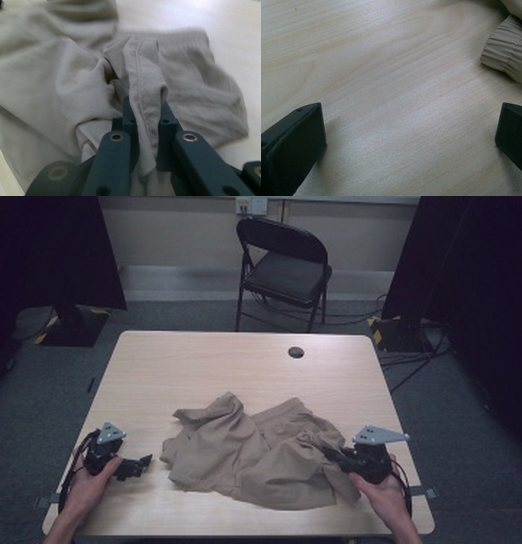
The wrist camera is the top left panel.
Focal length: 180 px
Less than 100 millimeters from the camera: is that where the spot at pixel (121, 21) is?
no
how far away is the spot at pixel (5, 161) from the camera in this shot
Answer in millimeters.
186
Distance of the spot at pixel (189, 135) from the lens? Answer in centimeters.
7.4
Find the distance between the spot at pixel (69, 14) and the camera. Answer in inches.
10.3
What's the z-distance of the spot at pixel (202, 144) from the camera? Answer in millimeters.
68
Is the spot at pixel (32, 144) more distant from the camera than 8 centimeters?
yes
